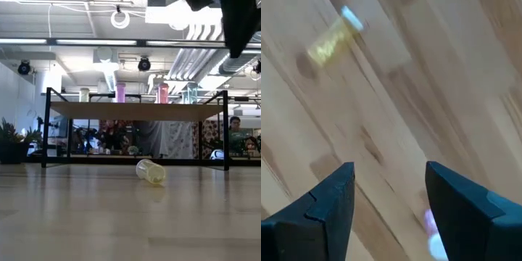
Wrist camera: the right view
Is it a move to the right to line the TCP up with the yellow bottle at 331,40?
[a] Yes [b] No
b
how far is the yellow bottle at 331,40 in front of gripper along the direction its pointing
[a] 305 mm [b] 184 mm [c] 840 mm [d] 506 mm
b
